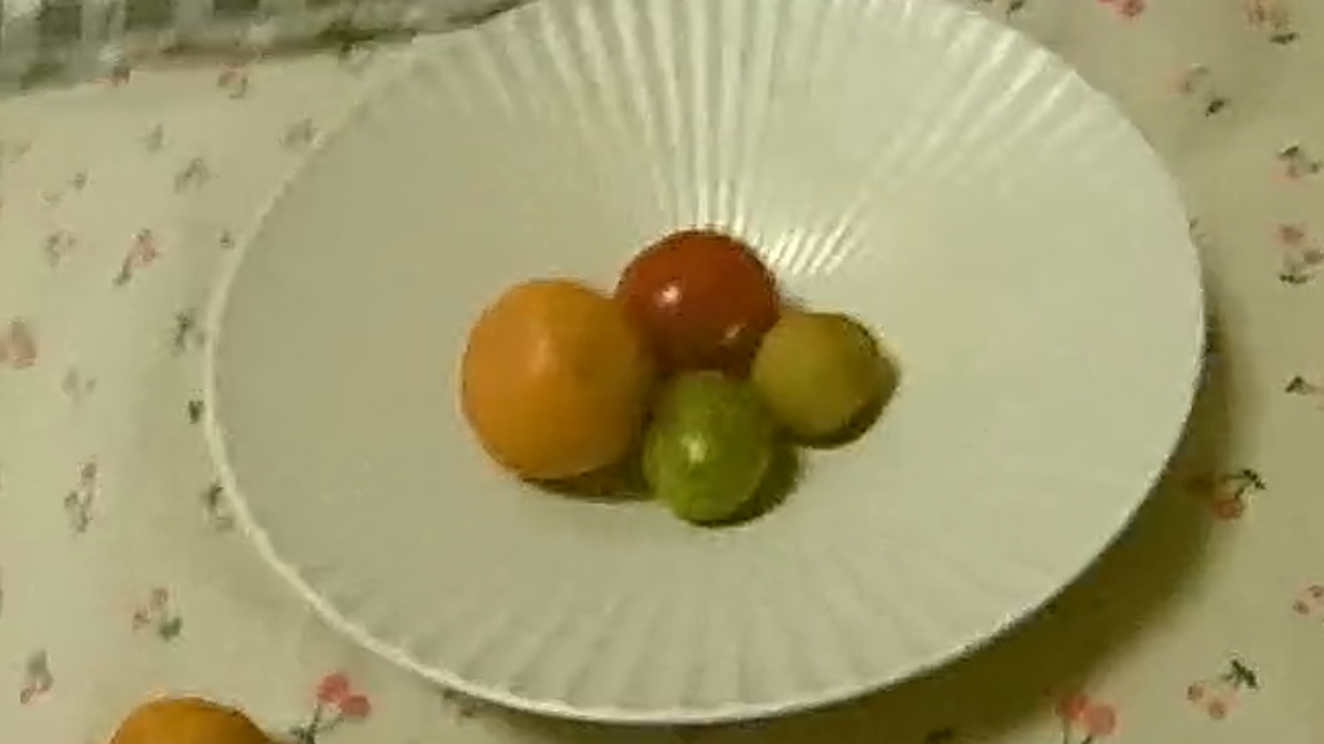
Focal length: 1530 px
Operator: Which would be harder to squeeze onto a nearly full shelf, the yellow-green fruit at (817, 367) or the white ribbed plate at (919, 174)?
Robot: The white ribbed plate.
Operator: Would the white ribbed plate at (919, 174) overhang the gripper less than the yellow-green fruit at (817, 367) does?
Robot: No.
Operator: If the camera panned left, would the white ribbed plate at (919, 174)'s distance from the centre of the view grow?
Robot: Yes.
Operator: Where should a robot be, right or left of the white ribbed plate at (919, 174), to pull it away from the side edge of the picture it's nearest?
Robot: Left.
